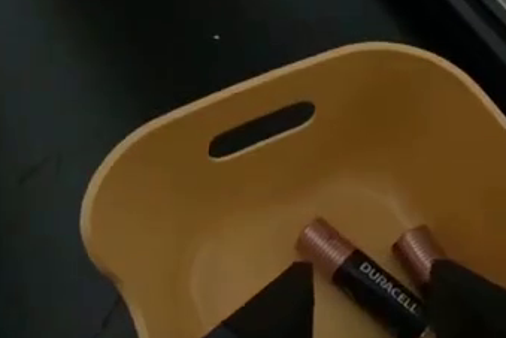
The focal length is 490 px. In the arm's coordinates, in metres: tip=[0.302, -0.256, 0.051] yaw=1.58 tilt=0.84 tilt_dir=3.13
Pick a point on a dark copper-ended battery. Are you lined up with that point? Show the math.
Dark copper-ended battery: pixel (375, 287)
Where the gripper would land if lowered straight down: (348, 329)
Error right in the image ≈ 0.007 m
Error up in the image ≈ 0.010 m
Image right, in the arm's axes = (cos(yaw), sin(yaw)) = (cos(1.58), sin(1.58)) = (-0.009, 1.000)
Image up, in the arm's axes = (-sin(yaw), cos(yaw)) = (-1.000, -0.009)
Move = error right × image right + error up × image up = 0.007 × (-0.009, 1.000) + 0.010 × (-1.000, -0.009) = (-0.010, 0.007) m
Goal = tip + move = (0.302, -0.256) + (-0.010, 0.007) = (0.292, -0.249) m
Length of the move = √((-0.010)² + 0.007²) = 0.012 m
Lined up (within 0.02 m)? 0.012 < 0.02, so yes
